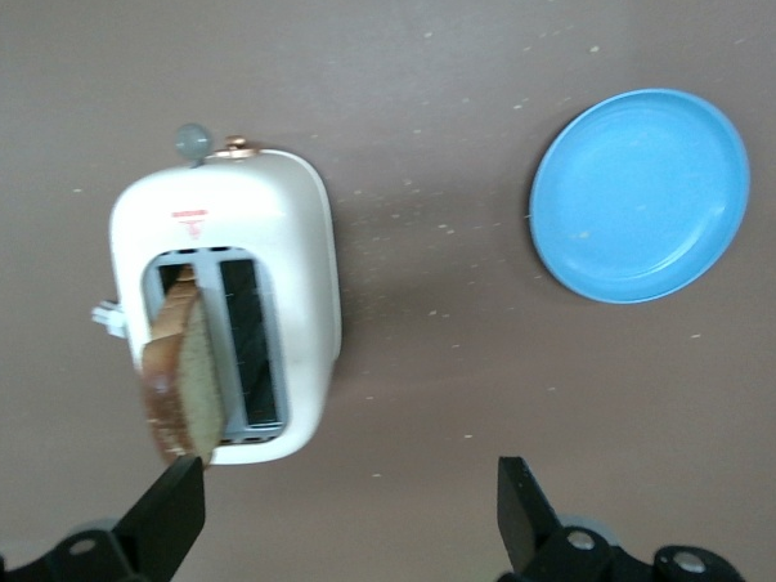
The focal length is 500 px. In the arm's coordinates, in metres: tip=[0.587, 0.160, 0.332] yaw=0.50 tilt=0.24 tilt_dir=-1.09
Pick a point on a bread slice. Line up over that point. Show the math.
Bread slice: at (180, 388)
Spot straight below the gripper: (373, 231)
Offset right in the image ~ -0.106 m
Offset up in the image ~ -0.036 m
Image right, in the arm's axes = (cos(yaw), sin(yaw)) = (cos(0.50), sin(0.50)) = (0.878, 0.479)
Image up, in the arm's axes = (-sin(yaw), cos(yaw)) = (-0.479, 0.878)
Move = offset right * image right + offset up * image up = -0.106 * (0.878, 0.479) + (-0.036) * (-0.479, 0.878) = (-0.076, -0.082) m
New position = tip + move = (0.587, 0.160) + (-0.076, -0.082) = (0.511, 0.078) m
Distance to move = sqrt((-0.076)**2 + (-0.082)**2) = 0.112 m
Lined up already (within 0.02 m)? 0.112 >= 0.02, so no
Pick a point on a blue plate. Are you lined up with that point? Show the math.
Blue plate: at (641, 188)
Spot straight below the gripper: (373, 231)
Offset right in the image ~ 0.255 m
Offset up in the image ~ 0.037 m
Image right, in the arm's axes = (cos(yaw), sin(yaw)) = (cos(0.50), sin(0.50)) = (0.878, 0.479)
Image up, in the arm's axes = (-sin(yaw), cos(yaw)) = (-0.479, 0.878)
Move = offset right * image right + offset up * image up = 0.255 * (0.878, 0.479) + 0.037 * (-0.479, 0.878) = (0.206, 0.155) m
New position = tip + move = (0.587, 0.160) + (0.206, 0.155) = (0.793, 0.315) m
Distance to move = sqrt(0.206**2 + 0.155**2) = 0.258 m
Lined up (within 0.02 m)? 0.258 >= 0.02, so no
